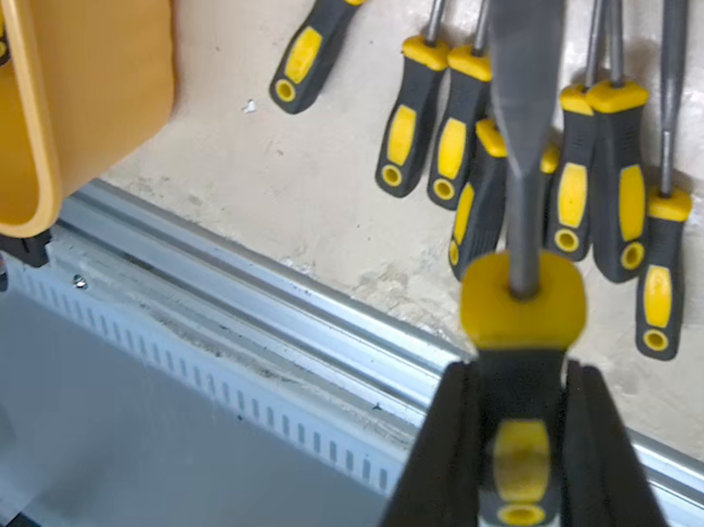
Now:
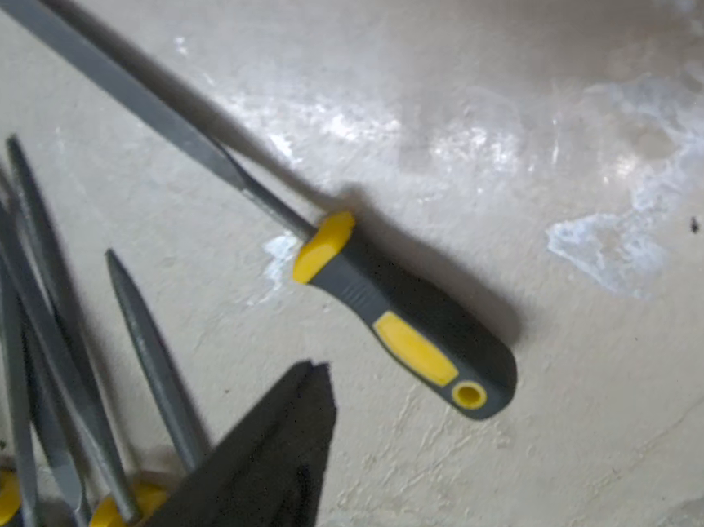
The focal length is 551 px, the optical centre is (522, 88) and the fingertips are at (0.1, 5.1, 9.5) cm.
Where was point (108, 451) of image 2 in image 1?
[613, 13]
